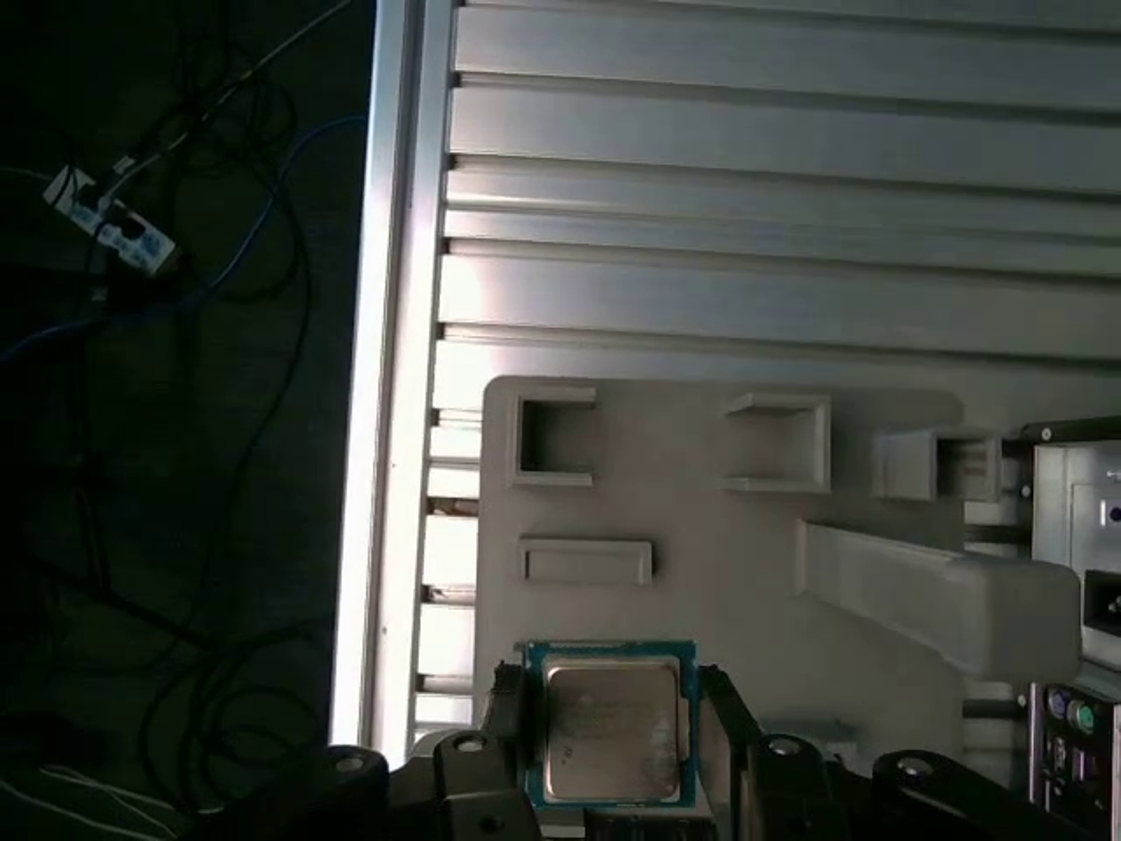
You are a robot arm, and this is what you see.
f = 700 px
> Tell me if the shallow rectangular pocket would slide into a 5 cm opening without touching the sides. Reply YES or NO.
YES
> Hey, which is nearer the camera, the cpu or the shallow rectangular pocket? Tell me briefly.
Looks like the cpu.
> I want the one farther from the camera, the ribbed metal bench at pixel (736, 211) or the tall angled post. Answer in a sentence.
It would be the ribbed metal bench.
